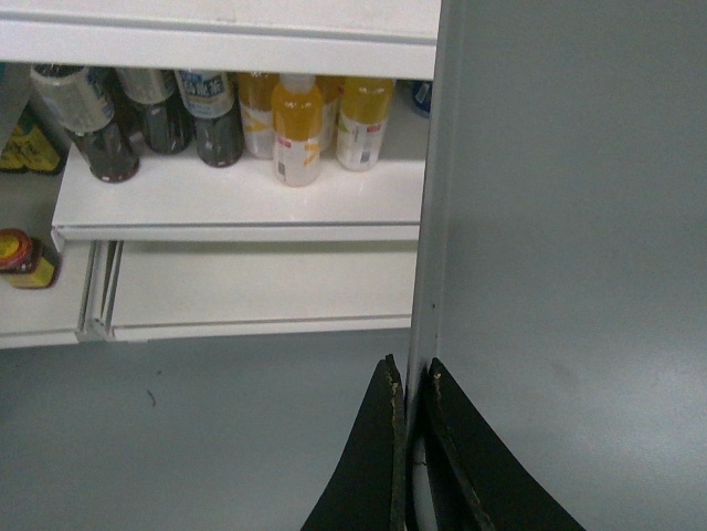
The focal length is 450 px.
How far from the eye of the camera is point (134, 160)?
1.977ft

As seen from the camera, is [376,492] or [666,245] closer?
[376,492]

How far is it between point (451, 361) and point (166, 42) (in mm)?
354

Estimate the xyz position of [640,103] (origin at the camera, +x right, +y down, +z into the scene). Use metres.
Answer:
(0.081, -0.050, 0.131)

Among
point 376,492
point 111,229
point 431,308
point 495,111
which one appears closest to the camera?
point 376,492

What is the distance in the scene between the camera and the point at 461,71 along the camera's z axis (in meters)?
0.125

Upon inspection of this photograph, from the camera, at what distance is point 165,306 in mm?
856

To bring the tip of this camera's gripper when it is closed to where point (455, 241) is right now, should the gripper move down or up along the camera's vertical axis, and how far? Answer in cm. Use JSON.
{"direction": "up", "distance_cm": 3.1}

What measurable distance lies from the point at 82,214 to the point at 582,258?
2.234 feet

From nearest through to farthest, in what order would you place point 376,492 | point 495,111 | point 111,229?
1. point 376,492
2. point 495,111
3. point 111,229

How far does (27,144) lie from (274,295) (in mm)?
505

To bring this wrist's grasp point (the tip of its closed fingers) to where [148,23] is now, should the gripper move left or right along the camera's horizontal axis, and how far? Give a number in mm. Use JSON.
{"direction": "left", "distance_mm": 173}

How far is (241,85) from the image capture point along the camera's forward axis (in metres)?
0.571

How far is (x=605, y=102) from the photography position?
0.426 ft

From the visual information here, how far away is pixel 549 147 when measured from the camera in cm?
12.4

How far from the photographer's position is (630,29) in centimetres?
13.6

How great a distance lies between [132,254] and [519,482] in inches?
35.90

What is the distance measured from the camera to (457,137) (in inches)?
4.77

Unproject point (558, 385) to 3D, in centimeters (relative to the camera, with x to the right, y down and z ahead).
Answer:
(4.6, 2.7, 10.6)

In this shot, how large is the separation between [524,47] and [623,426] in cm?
10.8

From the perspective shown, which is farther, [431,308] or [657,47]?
[657,47]

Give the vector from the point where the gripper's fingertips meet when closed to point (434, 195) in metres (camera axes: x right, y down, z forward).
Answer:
(0.009, -0.042, 0.010)

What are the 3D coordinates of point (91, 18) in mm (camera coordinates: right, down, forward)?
(-203, -190, 332)

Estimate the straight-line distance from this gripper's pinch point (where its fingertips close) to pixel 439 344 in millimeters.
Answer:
11

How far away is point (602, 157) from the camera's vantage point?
0.125 m

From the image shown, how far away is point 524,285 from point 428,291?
0.027m
